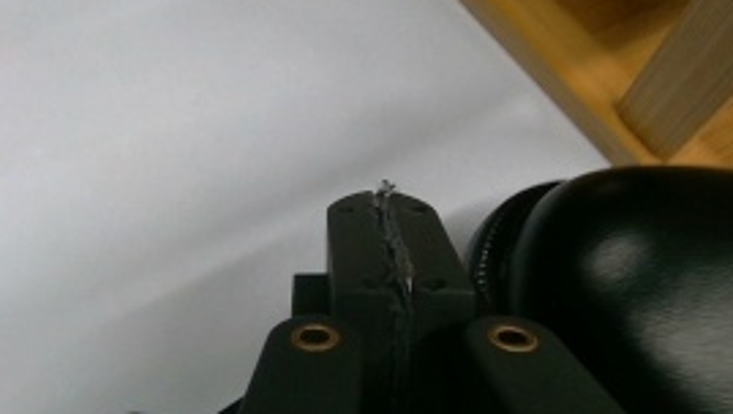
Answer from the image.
distance from the surface at (644, 9) to the glossy black leather at pixel (728, 311) (inches)? Digits only.

5.6

I want to know how far the glossy black leather at pixel (728, 311) is from the camera. Report lengths in inches. Digits only.

4.0

What's the camera depth reading for the surface at (292, 227) (inches)? Digits only.

6.6

Of the surface at (644, 9) and the surface at (241, 151), which is a longer way from the camera?

surface at (644, 9)

How distant is the surface at (99, 339) from the surface at (53, 175) (inches)? Digits only.

2.1

Please give distance of the surface at (295, 249) from the surface at (292, 227). Report lengths in inches. Digits only.

0.3

What is the Euclidean distance between the surface at (194, 366) and the surface at (241, 151) (inches)? Digits only.

2.6

Camera-to-surface at (194, 366) range (inches)? Digits only.

5.8

